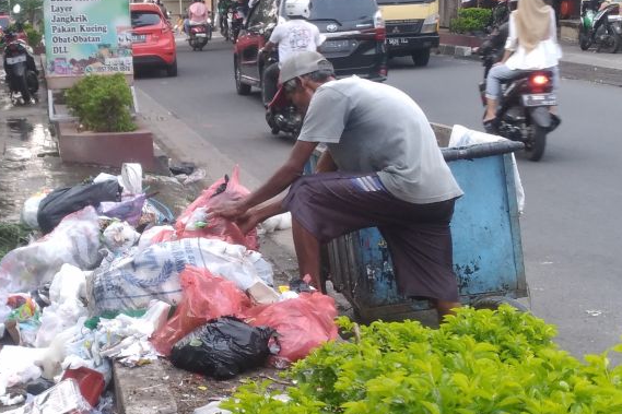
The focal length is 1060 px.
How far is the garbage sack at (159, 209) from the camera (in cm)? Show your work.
Edge pixels: (145, 201), (174, 220)
Physical span ≈ 25.0 cm
Span in the image = √((174 - 145)² + (220 - 201)²) = 35 px
Depth = focal length · physical span / span in the image = 1060 · 25.0 / 35 = 757.1 cm
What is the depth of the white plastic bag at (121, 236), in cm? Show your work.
Edge pixels: (102, 235), (139, 235)
Physical span ≈ 23.6 cm
Span in the image = 139 - 102 = 37 px
Depth = focal length · physical span / span in the image = 1060 · 23.6 / 37 = 676.1 cm
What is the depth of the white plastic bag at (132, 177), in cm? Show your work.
Edge pixels: (131, 162), (131, 195)
Physical span ≈ 25.4 cm
Span in the image = 195 - 162 = 33 px
Depth = focal length · physical span / span in the image = 1060 · 25.4 / 33 = 815.9 cm
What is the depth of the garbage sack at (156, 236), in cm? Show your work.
Edge pixels: (138, 240), (175, 230)
Physical span ≈ 22.8 cm
Span in the image = √((175 - 138)² + (240 - 230)²) = 38 px
Depth = focal length · physical span / span in the image = 1060 · 22.8 / 38 = 636.0 cm
